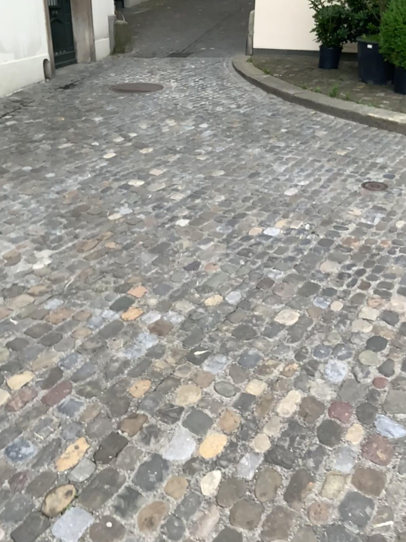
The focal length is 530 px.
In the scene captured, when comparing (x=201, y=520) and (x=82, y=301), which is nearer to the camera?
(x=201, y=520)

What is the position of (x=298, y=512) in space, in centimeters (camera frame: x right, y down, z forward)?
(28, 71, 157)

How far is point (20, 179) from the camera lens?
3.99 metres

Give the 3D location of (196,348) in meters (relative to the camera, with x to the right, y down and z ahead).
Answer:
(-0.03, 0.33, 2.24)

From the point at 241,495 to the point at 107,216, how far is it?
217 centimetres

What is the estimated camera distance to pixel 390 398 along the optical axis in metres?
1.99

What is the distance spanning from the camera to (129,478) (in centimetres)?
168

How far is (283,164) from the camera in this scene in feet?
14.0

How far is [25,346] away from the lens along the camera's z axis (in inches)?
88.1

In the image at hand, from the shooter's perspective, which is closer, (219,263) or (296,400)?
(296,400)

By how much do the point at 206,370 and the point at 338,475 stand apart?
25.7 inches

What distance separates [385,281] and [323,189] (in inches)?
50.0

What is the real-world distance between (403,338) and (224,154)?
8.59 ft

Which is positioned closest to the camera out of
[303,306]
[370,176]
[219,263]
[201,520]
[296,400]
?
[201,520]

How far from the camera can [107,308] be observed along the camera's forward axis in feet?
8.13

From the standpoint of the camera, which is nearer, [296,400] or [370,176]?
[296,400]

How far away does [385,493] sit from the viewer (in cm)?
163

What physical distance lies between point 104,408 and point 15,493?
42 cm

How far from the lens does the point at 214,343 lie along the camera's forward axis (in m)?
2.27

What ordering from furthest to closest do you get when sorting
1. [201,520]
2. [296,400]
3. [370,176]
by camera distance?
1. [370,176]
2. [296,400]
3. [201,520]

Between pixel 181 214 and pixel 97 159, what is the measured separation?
133cm

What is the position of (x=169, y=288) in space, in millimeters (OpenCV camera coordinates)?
(-167, 88, 2636)

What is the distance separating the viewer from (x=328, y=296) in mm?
2603
